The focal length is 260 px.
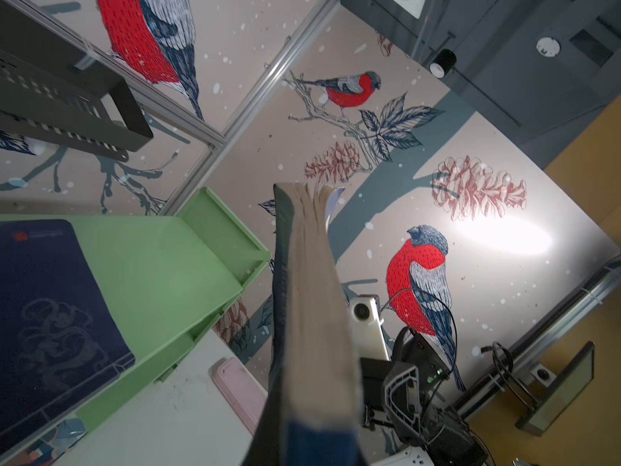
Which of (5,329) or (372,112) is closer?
(5,329)

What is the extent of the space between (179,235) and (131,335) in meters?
0.240

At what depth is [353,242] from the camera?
2.530ft

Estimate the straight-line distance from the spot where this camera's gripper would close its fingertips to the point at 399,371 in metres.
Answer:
0.235

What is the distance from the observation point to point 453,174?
71.6 centimetres

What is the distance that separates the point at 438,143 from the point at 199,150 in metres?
0.689

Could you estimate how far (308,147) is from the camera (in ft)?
2.562

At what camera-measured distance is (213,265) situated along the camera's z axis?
48.9 centimetres

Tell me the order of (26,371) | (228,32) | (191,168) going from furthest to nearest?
1. (191,168)
2. (228,32)
3. (26,371)

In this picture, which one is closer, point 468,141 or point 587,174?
point 468,141

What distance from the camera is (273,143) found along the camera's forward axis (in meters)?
0.803

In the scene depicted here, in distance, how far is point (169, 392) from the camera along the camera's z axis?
55.5 cm

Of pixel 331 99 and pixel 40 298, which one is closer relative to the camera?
pixel 40 298

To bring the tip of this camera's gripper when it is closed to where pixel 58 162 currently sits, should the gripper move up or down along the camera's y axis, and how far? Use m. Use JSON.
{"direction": "up", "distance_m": 0.178}

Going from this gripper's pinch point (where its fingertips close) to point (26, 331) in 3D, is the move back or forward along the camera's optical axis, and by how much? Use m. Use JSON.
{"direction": "forward", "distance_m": 0.070}

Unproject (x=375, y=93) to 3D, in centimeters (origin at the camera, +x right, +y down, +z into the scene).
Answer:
(18.1, -36.7, 73.9)

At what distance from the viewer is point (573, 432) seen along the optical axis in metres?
0.796

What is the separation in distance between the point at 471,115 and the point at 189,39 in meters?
0.698

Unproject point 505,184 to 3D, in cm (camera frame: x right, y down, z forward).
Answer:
(50.8, -12.0, 70.1)

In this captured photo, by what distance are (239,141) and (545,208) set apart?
869mm

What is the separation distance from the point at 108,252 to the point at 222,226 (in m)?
0.215

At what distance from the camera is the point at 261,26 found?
64.8cm

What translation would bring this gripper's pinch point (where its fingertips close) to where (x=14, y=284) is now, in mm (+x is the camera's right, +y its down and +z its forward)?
(-195, -16, 75)

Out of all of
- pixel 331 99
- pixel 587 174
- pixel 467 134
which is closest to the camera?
pixel 467 134

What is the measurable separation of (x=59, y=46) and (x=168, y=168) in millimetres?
423

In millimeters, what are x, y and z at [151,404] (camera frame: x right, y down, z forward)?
(-313, 313, 509)

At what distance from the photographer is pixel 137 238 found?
0.382m
